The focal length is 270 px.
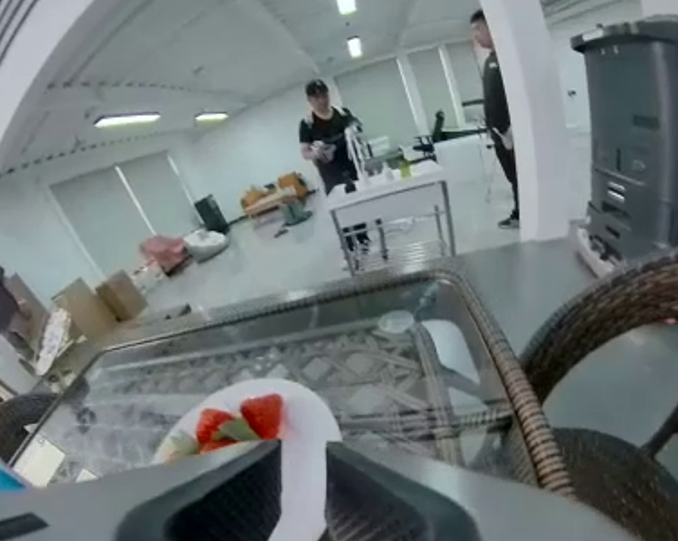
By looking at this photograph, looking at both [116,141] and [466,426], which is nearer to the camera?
[466,426]

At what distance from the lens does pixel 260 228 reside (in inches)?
189.76

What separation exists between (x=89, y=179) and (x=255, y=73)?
9.983 ft

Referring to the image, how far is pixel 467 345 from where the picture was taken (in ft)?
0.642

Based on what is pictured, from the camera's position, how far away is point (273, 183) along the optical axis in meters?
5.509

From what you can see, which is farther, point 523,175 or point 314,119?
point 314,119

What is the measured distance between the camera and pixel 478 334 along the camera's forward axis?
0.199 metres

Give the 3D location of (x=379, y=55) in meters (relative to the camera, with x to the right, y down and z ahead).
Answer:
(0.830, -4.024, 4.510)

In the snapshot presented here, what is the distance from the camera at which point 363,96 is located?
4.931 m

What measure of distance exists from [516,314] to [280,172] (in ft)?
17.441

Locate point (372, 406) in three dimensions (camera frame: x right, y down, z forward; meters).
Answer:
(0.025, 0.095, 0.179)

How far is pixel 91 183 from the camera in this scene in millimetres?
3131

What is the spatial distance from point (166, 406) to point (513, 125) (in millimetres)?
1767

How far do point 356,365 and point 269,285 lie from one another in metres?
2.563

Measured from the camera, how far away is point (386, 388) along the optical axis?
188 millimetres

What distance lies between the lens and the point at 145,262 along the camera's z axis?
12.866 feet

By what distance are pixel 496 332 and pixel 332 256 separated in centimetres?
261.0

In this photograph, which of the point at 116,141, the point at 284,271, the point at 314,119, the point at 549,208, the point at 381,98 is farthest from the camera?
the point at 381,98

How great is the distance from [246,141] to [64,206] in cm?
351.3

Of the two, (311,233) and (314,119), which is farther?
(311,233)

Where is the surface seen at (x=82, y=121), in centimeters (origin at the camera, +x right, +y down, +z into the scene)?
(-299.7, -192.1, 229.4)

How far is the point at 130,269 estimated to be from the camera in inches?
143.56

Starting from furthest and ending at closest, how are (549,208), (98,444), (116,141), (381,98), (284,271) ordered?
(381,98) → (116,141) → (284,271) → (549,208) → (98,444)
